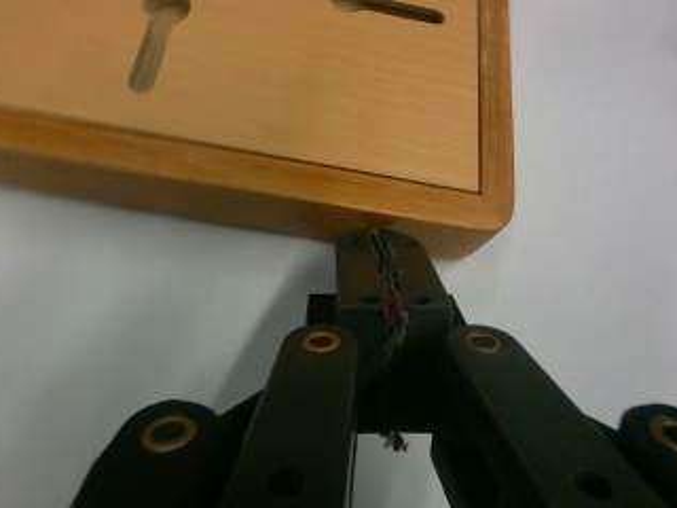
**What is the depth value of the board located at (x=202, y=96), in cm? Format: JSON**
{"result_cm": 10.7}

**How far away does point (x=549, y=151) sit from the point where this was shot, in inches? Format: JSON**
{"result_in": 5.5}

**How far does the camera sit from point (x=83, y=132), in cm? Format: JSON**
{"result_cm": 10.0}

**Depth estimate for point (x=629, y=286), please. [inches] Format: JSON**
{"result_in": 5.0}

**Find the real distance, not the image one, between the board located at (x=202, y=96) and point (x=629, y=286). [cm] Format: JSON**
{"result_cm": 12.2}

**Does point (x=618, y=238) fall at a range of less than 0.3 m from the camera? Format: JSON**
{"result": true}

